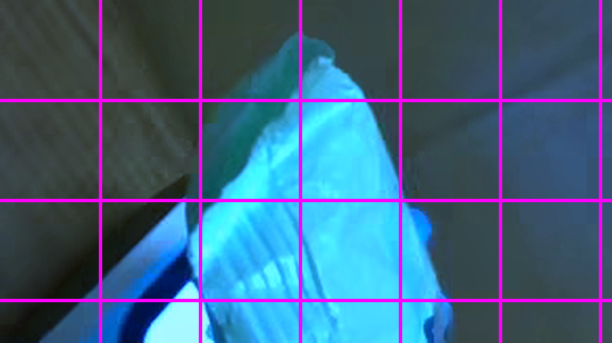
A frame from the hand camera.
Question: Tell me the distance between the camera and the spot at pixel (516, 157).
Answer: 0.235 m

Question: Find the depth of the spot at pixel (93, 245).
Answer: 0.235 m

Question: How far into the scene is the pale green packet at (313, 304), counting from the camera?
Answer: 0.067 m

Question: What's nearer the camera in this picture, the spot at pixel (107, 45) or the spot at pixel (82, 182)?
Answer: the spot at pixel (82, 182)

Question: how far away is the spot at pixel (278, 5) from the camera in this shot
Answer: 0.270 m

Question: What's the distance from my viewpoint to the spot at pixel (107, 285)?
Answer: 0.151 m

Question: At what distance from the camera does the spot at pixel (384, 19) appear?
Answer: 0.249 m

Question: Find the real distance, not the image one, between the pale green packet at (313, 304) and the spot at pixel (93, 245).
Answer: 0.183 m

